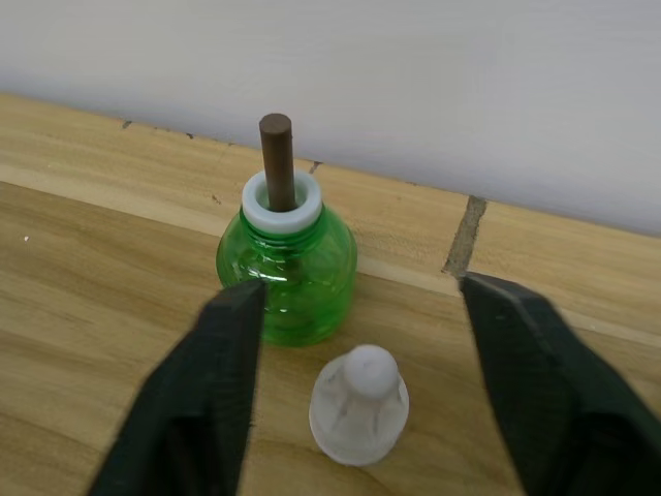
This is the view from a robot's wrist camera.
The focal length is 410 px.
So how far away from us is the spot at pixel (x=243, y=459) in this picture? 7.9 centimeters
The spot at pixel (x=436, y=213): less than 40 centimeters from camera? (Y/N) Y
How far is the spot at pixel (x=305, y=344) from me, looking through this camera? 14.0 centimeters
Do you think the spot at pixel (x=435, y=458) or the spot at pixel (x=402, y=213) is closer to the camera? The spot at pixel (x=435, y=458)
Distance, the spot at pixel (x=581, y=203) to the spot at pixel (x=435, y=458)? 13.5 centimeters
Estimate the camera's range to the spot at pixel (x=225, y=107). 19.9 centimeters
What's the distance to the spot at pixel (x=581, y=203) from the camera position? 18.5 centimeters
